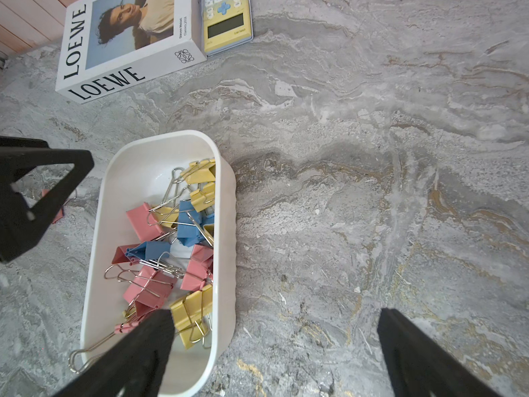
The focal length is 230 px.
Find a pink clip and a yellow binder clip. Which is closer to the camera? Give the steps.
Pink clip: at (147, 231), depth: about 28.7 cm
Yellow binder clip: at (190, 307), depth: about 25.9 cm
Comparison: 25.9 < 28.7
Closer to the camera: yellow binder clip
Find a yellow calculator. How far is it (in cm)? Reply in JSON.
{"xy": [226, 13], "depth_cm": 35.0}
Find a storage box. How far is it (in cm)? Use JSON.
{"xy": [131, 34], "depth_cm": 36.4}
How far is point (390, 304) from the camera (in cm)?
22.8
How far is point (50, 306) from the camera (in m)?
0.346
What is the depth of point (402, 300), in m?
0.225
